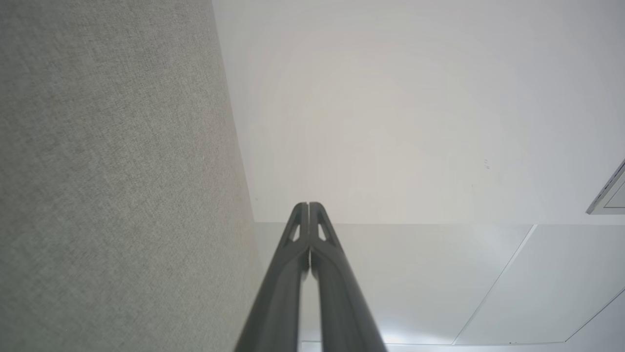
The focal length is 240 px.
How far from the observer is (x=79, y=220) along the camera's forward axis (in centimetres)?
12.8

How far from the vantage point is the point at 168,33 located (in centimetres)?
20.3

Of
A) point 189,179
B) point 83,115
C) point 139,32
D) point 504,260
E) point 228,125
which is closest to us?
point 83,115

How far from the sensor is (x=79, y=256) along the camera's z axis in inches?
5.05

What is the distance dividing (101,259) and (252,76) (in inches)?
19.24

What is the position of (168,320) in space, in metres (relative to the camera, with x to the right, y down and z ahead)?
(-0.127, 0.138, 0.206)

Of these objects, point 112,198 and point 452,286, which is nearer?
point 112,198

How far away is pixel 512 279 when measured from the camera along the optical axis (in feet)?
2.60

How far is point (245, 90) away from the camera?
57.1cm

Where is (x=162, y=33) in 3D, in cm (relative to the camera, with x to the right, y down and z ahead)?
(-12.5, -11.1, 19.7)

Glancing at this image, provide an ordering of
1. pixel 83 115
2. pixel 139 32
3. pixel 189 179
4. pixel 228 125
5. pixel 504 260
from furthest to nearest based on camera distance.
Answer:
1. pixel 504 260
2. pixel 228 125
3. pixel 189 179
4. pixel 139 32
5. pixel 83 115

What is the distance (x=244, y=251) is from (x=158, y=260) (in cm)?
23.1

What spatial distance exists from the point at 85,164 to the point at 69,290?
6.9cm

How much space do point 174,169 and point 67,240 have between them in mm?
98

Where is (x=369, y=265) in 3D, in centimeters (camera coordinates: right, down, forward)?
(20.3, 34.8, 82.9)

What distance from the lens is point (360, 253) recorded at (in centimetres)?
80.6

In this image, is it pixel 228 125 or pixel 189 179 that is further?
pixel 228 125

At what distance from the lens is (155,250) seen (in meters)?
0.19

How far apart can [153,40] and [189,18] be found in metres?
0.08

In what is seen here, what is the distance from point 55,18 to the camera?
112mm

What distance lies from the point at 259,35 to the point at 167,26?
1.112 ft

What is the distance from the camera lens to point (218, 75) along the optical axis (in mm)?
323

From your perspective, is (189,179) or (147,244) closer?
(147,244)
